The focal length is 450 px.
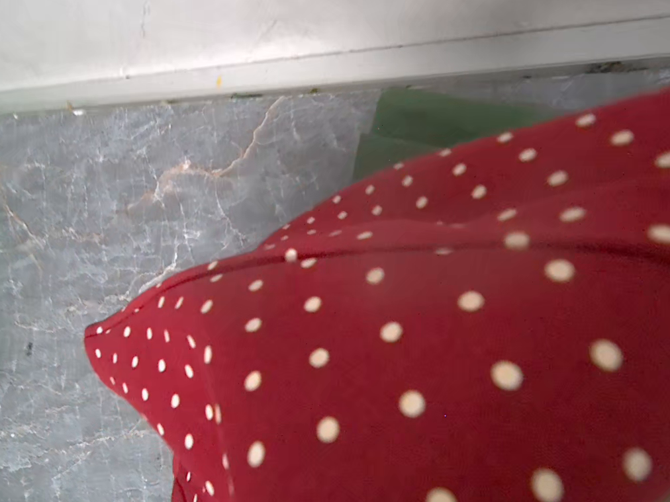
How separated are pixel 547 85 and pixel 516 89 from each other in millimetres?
15

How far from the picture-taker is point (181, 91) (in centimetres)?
31.8

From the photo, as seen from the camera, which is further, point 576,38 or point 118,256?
point 118,256

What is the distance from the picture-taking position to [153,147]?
0.307 m

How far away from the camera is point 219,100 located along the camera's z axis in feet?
0.993

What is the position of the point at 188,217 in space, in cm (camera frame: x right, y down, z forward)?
(-9.9, -1.9, 29.0)

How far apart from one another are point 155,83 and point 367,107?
16.2cm

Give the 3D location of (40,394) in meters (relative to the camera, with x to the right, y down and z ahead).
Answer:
(-0.208, 0.094, 0.289)

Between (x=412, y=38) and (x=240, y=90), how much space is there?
11.4cm

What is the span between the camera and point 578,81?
0.256 meters

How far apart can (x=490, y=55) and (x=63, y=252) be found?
0.306 m

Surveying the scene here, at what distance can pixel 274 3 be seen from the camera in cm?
26.8

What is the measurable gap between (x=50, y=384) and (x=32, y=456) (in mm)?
47

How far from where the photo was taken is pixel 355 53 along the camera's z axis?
294 mm

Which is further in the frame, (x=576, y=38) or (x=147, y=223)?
(x=147, y=223)

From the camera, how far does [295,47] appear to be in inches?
11.82

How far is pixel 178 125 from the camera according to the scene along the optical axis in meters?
0.306

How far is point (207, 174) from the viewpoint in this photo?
0.293 m

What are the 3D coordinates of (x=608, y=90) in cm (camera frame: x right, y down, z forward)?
(13.9, -7.6, 25.1)

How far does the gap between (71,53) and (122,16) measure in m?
0.070

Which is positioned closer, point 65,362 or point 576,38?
point 576,38
